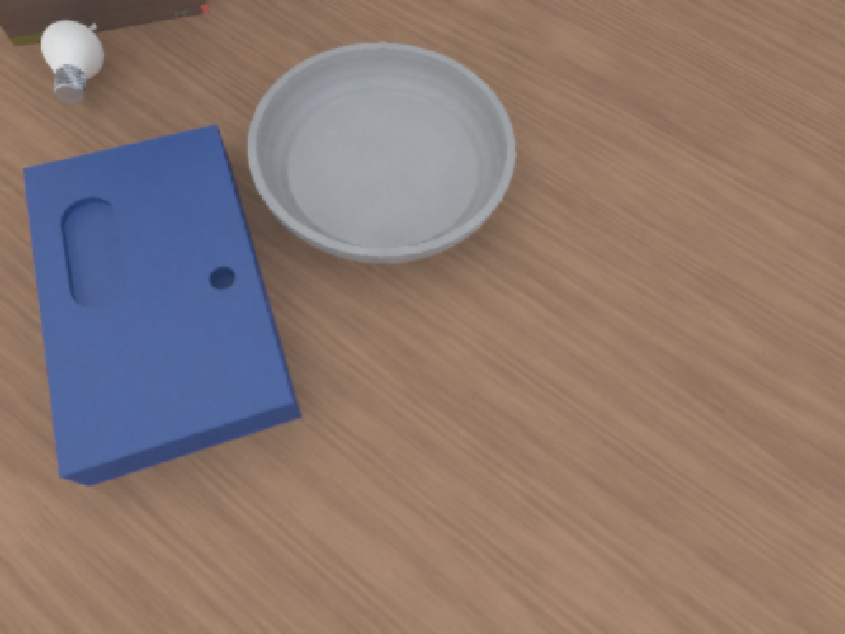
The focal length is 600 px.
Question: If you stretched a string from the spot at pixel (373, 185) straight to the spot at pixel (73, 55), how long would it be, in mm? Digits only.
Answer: 147

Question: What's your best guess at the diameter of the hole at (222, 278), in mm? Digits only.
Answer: 10

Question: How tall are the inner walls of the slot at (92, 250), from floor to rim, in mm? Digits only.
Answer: 4

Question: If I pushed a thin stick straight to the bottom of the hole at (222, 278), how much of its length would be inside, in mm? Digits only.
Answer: 7

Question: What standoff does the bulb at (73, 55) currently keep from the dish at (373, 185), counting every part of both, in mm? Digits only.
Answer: 82

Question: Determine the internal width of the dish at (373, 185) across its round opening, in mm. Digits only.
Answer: 106

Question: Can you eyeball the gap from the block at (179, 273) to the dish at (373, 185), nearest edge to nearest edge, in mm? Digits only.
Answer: 8

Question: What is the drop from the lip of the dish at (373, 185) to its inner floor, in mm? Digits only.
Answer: 18

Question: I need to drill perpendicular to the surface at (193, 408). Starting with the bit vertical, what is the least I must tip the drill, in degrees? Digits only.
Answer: 0

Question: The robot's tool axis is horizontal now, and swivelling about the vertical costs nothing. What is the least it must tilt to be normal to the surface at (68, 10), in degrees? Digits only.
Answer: 0

